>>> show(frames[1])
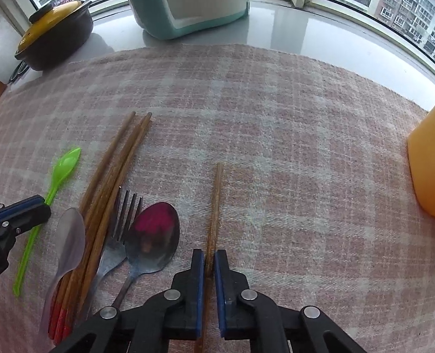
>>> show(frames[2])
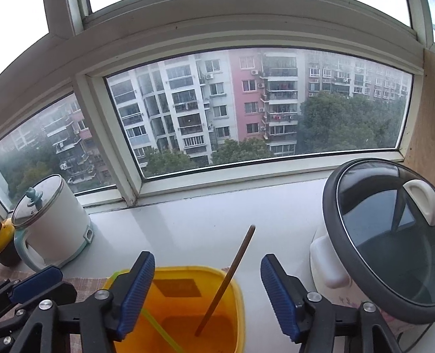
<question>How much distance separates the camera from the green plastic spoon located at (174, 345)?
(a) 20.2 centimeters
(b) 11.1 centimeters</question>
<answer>(a) 20.2 centimeters</answer>
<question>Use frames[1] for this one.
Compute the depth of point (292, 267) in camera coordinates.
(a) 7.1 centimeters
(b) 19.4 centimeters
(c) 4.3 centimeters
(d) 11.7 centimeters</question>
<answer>(d) 11.7 centimeters</answer>
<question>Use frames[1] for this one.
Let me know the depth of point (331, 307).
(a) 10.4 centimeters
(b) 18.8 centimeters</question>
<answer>(a) 10.4 centimeters</answer>
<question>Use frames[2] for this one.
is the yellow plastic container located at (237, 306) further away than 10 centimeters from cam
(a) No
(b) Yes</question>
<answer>(b) Yes</answer>
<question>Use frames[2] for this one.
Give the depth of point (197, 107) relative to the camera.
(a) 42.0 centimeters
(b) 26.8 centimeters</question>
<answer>(a) 42.0 centimeters</answer>
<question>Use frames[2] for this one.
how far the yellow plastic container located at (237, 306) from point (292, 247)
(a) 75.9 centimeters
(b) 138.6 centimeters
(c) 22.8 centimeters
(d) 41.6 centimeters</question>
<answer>(c) 22.8 centimeters</answer>
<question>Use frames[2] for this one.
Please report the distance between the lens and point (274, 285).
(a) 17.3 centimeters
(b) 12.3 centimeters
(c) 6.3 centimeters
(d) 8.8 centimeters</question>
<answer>(d) 8.8 centimeters</answer>
